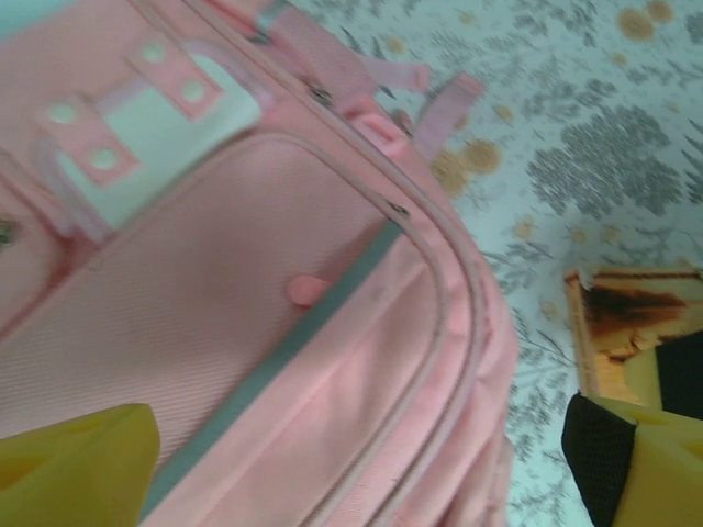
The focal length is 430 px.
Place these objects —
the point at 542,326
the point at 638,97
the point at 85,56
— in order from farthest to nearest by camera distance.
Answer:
the point at 638,97 → the point at 542,326 → the point at 85,56

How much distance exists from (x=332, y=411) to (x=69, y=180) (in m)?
0.173

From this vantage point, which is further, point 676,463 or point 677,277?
point 677,277

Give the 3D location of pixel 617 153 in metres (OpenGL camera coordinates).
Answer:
(0.227, 0.096, -0.366)

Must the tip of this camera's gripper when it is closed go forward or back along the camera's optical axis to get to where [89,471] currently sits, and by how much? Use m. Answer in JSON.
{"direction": "back", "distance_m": 0.022}

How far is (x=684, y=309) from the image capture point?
305mm

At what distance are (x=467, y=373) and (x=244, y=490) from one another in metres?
0.115

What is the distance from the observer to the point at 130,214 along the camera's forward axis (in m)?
0.214

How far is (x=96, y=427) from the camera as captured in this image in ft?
0.258

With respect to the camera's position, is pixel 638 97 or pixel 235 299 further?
pixel 638 97

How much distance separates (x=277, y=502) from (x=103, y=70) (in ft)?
0.799

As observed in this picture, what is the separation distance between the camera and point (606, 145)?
366 mm

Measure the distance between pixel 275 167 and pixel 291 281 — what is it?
0.067 metres

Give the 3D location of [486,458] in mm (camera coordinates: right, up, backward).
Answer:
(64, -95, -207)

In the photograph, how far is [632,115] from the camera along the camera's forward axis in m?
0.382

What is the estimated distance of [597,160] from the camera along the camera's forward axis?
36.0 centimetres

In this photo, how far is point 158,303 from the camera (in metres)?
0.200

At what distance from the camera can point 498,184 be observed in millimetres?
335

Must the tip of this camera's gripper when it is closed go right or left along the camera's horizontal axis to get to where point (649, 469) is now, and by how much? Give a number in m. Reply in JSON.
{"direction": "right", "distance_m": 0.046}

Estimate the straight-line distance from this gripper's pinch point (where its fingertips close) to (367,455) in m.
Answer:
0.105

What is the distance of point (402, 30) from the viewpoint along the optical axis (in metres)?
0.365

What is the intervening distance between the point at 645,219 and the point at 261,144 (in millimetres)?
314

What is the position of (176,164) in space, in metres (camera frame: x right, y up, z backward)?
(-0.095, 0.053, -0.227)

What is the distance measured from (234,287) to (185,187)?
0.061 meters

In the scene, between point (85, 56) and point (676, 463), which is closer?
point (676, 463)

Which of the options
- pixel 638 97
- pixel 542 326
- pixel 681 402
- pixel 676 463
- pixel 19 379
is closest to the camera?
pixel 676 463

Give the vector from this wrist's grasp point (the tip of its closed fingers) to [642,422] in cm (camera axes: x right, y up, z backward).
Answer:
(5.1, 0.5, 1.6)
